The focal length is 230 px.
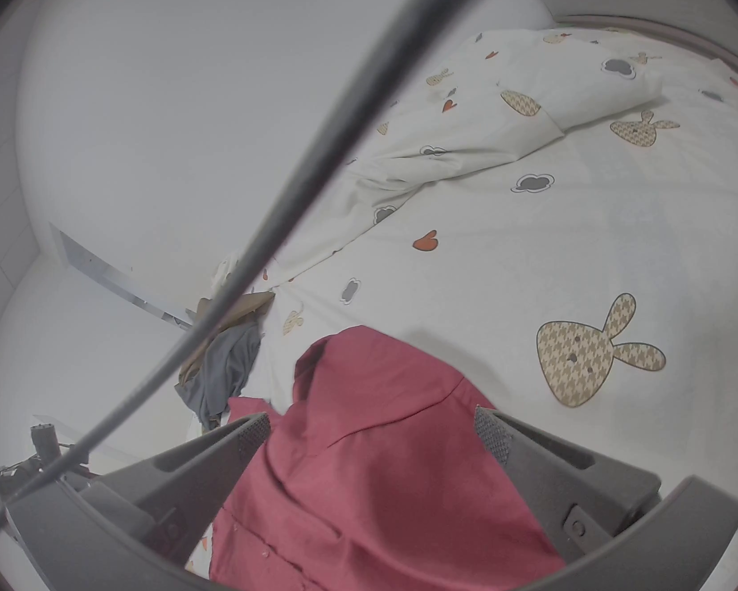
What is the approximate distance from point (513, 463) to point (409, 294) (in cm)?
20.5

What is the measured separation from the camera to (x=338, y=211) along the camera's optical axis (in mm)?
439

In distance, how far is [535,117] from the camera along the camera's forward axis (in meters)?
0.179

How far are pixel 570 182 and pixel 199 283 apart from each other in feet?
6.345

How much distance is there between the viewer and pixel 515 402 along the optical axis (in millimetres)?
130

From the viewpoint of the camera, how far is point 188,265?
1.324 metres

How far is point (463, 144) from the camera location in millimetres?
253

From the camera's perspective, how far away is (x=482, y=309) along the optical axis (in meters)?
0.183

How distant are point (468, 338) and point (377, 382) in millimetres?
85

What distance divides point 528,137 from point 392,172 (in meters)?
0.201

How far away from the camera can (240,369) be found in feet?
1.624

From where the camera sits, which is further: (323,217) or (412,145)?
(323,217)

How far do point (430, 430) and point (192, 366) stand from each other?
0.641 metres

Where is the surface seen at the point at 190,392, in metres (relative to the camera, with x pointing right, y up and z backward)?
(-0.464, -0.246, -0.477)

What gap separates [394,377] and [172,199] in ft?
4.753

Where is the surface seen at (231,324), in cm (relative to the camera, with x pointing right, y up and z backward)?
(-37.2, -7.5, -57.1)

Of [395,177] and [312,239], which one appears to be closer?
[395,177]

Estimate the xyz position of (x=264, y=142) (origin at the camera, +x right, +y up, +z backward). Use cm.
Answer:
(-40.8, 59.9, -76.5)

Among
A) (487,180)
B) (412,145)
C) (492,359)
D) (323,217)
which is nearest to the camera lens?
(492,359)

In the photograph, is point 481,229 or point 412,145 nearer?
point 481,229

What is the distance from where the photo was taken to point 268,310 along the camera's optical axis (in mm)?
632

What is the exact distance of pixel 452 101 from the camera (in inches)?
13.03

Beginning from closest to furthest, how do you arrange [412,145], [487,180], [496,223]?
[496,223]
[487,180]
[412,145]
